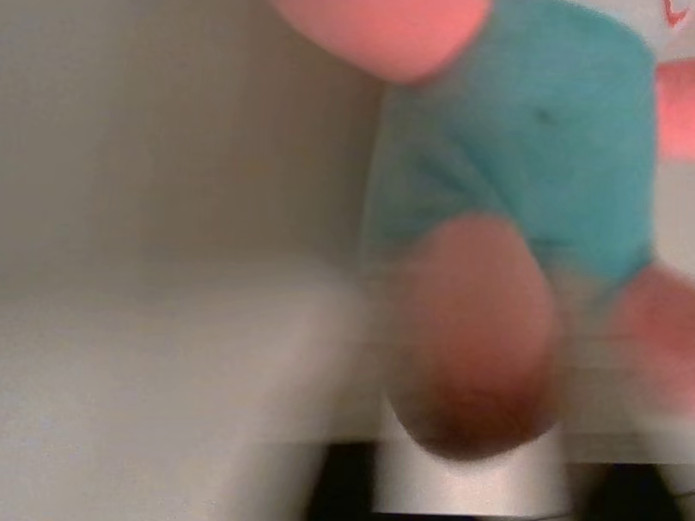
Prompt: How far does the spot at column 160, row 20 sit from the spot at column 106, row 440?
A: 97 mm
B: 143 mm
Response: B

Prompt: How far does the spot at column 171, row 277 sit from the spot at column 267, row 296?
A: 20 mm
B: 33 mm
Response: B

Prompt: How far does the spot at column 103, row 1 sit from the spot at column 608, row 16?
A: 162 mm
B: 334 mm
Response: A

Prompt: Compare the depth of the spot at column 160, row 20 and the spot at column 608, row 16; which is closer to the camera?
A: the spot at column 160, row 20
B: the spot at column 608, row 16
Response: B

